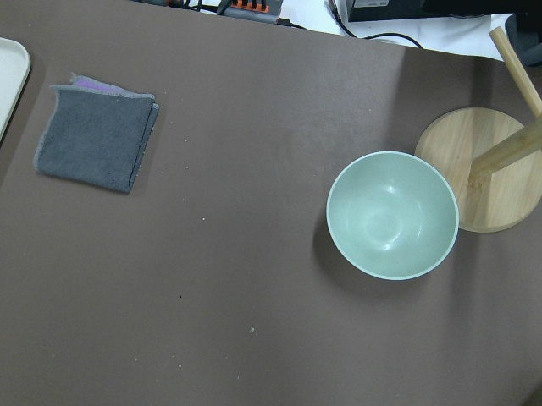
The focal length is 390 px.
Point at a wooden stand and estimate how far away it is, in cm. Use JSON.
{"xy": [488, 156], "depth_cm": 41.2}
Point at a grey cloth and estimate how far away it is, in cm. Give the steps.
Position in the image: (93, 143)
Opposite edges: (49, 121), (145, 145)
Size in the image = sqrt((145 - 49)**2 + (145 - 121)**2) = 99 px
Real size ~ 12.5 cm
Depth = focal length * real size / size in the image = 390 * 12.5 / 99 = 49.2 cm
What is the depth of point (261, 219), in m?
0.460
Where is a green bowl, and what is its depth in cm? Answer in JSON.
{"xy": [392, 213], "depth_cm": 44.2}
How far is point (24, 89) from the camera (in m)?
0.506
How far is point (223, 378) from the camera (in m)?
0.425
